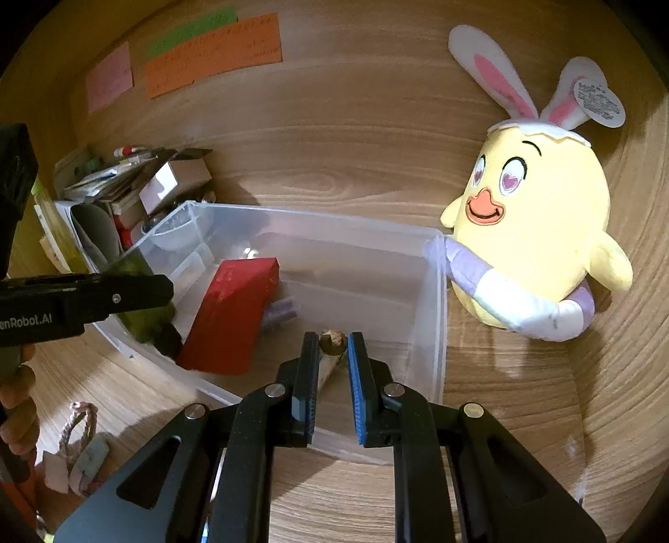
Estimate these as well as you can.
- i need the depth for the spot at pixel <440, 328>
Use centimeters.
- 12.2 centimeters
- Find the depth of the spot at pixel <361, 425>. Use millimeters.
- 70 millimeters
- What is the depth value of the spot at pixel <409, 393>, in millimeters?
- 77 millimeters
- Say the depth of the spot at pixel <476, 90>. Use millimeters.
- 175 millimeters
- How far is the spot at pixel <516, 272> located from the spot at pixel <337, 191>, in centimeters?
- 21.8 centimeters
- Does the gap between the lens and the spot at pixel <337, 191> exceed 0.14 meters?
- yes
